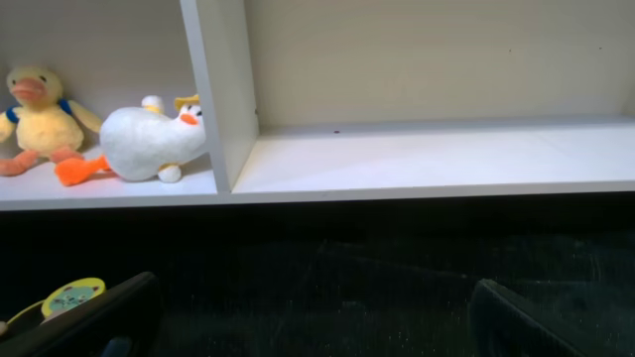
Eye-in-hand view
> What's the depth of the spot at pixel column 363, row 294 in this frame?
309mm.
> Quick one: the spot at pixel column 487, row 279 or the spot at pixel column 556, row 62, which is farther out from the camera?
The spot at pixel column 556, row 62.
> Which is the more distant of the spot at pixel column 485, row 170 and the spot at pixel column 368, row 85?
The spot at pixel column 368, row 85.
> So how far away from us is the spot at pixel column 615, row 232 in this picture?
362mm.
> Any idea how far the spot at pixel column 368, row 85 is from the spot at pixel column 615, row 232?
336mm.
